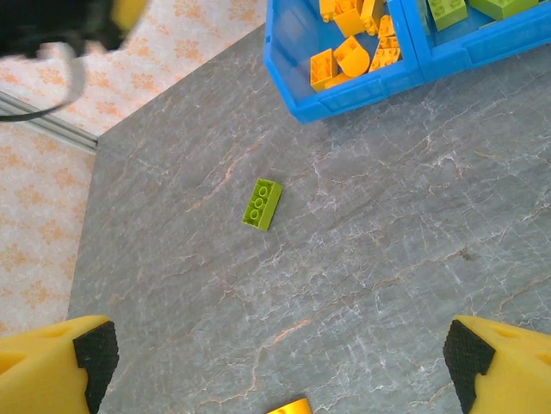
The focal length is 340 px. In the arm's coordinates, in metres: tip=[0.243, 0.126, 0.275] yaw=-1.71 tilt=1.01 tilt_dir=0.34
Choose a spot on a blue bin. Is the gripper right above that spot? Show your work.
Blue bin: pixel (297, 34)
Where the gripper would land: (458, 339)
Gap right in the image ≈ -0.112 m
Gap up in the image ≈ 0.371 m
Image right, in the arm's axes = (cos(yaw), sin(yaw)) = (cos(-1.71), sin(-1.71)) = (-0.139, -0.990)
Image up, in the arm's axes = (-sin(yaw), cos(yaw)) = (0.990, -0.139)
Move = gap right × image right + gap up × image up = -0.112 × (-0.139, -0.990) + 0.371 × (0.990, -0.139) = (0.383, 0.059) m
Target = tip + move = (0.243, 0.126) + (0.383, 0.059) = (0.626, 0.185) m
Distance to move = √(0.383² + 0.059²) = 0.388 m
Lined up (within 0.02 m)? 0.388 ≥ 0.02, so no
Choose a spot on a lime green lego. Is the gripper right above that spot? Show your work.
Lime green lego: pixel (267, 193)
Where the gripper would land: (458, 339)
Gap right in the image ≈ -0.191 m
Gap up in the image ≈ 0.178 m
Image right, in the arm's axes = (cos(yaw), sin(yaw)) = (cos(-1.71), sin(-1.71)) = (-0.139, -0.990)
Image up, in the arm's axes = (-sin(yaw), cos(yaw)) = (0.990, -0.139)
Move = gap right × image right + gap up × image up = -0.191 × (-0.139, -0.990) + 0.178 × (0.990, -0.139) = (0.203, 0.164) m
Target = tip + move = (0.243, 0.126) + (0.203, 0.164) = (0.446, 0.290) m
Distance to move = √(0.203² + 0.164²) = 0.261 m
Lined up (within 0.02 m)? 0.261 ≥ 0.02, so no
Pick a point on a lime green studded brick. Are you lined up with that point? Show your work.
Lime green studded brick: pixel (448, 15)
Where the gripper would land: (458, 339)
Gap right in the image ≈ 0.056 m, ignoring height (the point only appears left of the landing spot because of the viewpoint)
Gap up in the image ≈ 0.330 m
Image right, in the arm's axes = (cos(yaw), sin(yaw)) = (cos(-1.71), sin(-1.71)) = (-0.139, -0.990)
Image up, in the arm's axes = (-sin(yaw), cos(yaw)) = (0.990, -0.139)
Move = gap right × image right + gap up × image up = 0.056 × (-0.139, -0.990) + 0.330 × (0.990, -0.139) = (0.319, -0.101) m
Target = tip + move = (0.243, 0.126) + (0.319, -0.101) = (0.562, 0.025) m
Distance to move = √(0.319² + (-0.101)²) = 0.335 m
Lined up (within 0.02 m)? 0.335 ≥ 0.02, so no
